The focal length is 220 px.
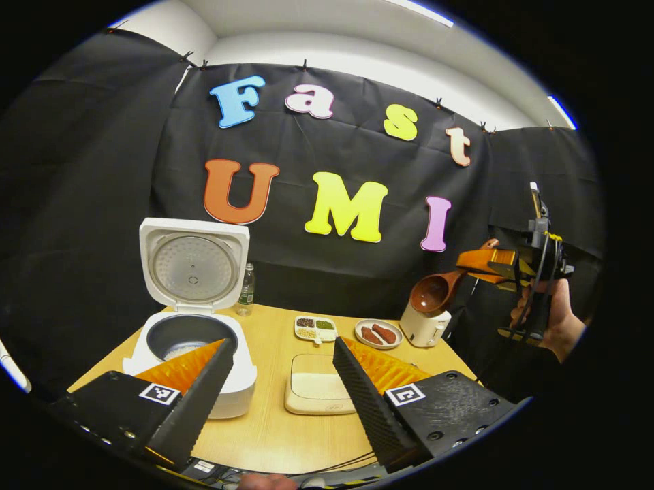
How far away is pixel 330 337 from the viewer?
2.079 ft

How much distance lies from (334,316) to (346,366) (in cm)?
76.2

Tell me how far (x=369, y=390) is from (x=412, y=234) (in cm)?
92.0

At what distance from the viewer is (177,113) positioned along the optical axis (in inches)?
24.12

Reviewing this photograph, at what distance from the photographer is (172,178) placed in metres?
0.682

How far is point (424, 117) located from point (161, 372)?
1.270 m

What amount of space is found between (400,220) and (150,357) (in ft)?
3.174

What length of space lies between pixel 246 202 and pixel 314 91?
0.661 metres

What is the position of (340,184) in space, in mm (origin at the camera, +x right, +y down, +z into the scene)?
(59, -271, 838)

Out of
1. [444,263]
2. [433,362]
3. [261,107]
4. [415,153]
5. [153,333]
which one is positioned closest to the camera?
[153,333]

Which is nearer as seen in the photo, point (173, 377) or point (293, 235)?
point (173, 377)

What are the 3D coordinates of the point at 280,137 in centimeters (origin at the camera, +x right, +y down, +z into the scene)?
(-17.1, -50.1, 77.0)

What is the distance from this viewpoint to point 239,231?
1.243ft

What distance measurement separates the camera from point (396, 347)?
65.7 centimetres

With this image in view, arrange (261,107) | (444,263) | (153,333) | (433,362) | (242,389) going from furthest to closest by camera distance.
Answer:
(444,263), (261,107), (433,362), (153,333), (242,389)

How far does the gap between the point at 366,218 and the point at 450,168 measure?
55.8cm

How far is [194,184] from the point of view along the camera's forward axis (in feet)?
2.370

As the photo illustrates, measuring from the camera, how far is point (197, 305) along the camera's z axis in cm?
40.8

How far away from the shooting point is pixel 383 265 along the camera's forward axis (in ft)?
3.027

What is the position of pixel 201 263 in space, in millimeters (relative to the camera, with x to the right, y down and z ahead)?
(-248, 43, 381)

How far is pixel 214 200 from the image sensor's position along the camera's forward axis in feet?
2.485

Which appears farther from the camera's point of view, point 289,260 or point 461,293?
point 461,293

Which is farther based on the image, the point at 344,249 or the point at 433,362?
the point at 344,249
